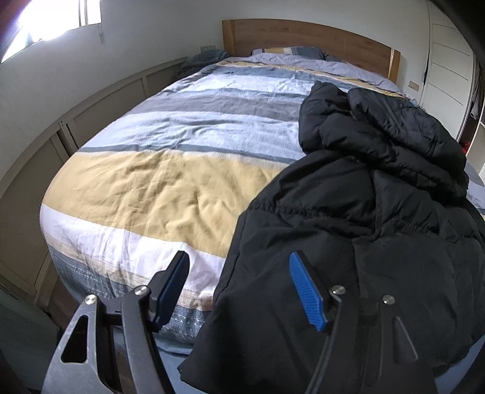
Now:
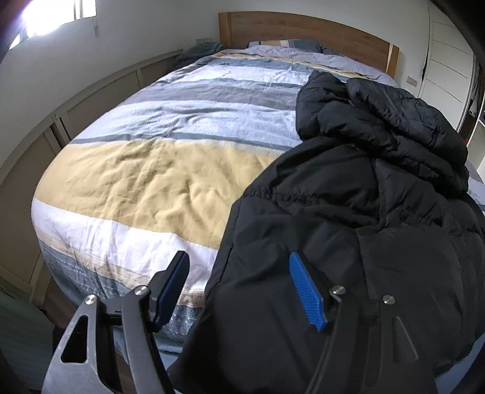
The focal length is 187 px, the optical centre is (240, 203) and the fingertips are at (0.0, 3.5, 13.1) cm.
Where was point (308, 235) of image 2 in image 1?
[307, 244]
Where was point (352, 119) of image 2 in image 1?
[353, 132]
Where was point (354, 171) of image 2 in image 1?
[353, 183]
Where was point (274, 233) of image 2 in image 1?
[277, 243]
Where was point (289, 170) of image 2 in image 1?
[291, 184]
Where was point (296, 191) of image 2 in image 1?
[298, 205]
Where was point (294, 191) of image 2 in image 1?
[296, 205]
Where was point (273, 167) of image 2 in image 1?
[277, 181]
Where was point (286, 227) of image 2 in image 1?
[288, 238]
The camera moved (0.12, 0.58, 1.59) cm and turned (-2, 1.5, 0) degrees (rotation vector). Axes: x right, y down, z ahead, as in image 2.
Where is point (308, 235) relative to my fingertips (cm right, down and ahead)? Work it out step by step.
In image 1: (307, 244)
Lens distortion: small
With the camera's turn undone = (307, 244) rotated by (2, -1.5, 0) degrees = (301, 237)
Parallax in x = 301 - 308 = -7 px, too small to triangulate
Depth by eye ≈ 14.0 cm
Right of the camera ≈ 5.4 cm
Down from the camera ≈ 2.5 cm
Offset = (right, down, depth) - fingertips = (5.4, 2.5, 14.0) - (0.0, 3.5, 13.1) = (5.4, -1.0, 0.9) cm
Between the fingers? no
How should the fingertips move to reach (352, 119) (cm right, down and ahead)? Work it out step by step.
In image 1: (353, 132)
Lens distortion: too large to triangulate
Depth by eye ≈ 20.9 cm
Right of the camera ≈ 15.9 cm
Down from the camera ≈ -11.9 cm
Offset = (right, down, depth) - fingertips = (15.9, -11.9, 20.9) - (0.0, 3.5, 13.1) = (15.9, -15.4, 7.8) cm
Between the fingers? no
